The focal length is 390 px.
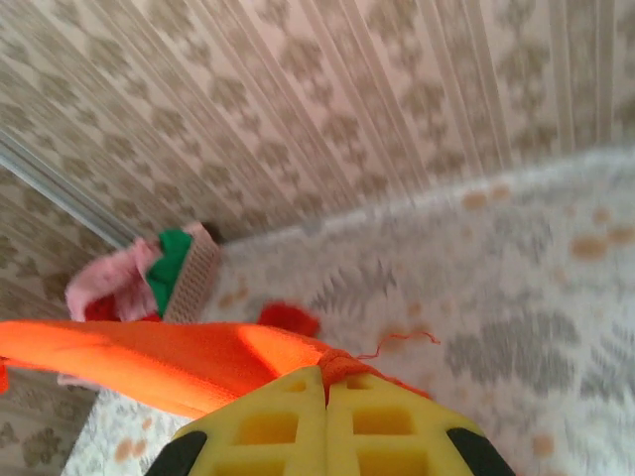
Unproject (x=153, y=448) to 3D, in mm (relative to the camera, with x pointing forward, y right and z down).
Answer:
(635, -277, 350)

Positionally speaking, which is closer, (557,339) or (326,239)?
(557,339)

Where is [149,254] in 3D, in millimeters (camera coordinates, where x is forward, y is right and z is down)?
(788, -349, 34)

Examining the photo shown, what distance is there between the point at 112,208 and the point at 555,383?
0.931 metres

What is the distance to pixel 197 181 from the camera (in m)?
0.807

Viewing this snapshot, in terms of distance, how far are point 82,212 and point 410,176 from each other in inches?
29.28

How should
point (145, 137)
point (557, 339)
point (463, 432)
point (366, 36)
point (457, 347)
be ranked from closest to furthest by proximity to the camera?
point (463, 432) → point (557, 339) → point (457, 347) → point (366, 36) → point (145, 137)

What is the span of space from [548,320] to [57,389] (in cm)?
90.3

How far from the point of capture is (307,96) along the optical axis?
2.031ft

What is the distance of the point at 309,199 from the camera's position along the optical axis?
0.801 metres

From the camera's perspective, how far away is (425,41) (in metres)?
0.528

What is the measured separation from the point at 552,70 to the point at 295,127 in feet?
1.289

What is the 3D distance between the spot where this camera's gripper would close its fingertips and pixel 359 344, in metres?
0.496

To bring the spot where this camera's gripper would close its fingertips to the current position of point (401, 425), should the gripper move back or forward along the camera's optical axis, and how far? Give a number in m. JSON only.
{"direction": "back", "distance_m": 0.022}

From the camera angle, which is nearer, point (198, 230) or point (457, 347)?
point (457, 347)

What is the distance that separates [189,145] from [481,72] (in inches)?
20.36

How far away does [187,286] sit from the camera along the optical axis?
30.04 inches

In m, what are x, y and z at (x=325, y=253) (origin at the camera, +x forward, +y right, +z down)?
(0.724, 0.010, 0.029)

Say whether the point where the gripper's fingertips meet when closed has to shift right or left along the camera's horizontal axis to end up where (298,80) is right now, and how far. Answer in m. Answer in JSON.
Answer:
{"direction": "left", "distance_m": 0.036}

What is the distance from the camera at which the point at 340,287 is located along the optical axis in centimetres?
65.6

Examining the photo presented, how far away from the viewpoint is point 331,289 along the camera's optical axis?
2.174 feet

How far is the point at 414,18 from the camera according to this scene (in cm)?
50.8

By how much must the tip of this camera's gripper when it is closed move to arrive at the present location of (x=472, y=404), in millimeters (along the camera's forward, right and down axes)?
(356, 177, 159)

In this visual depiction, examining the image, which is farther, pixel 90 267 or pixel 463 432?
pixel 90 267

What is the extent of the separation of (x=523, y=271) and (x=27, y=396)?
0.907m

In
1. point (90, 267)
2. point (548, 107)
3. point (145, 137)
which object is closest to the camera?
point (548, 107)

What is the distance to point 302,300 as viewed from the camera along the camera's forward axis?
67.8 cm
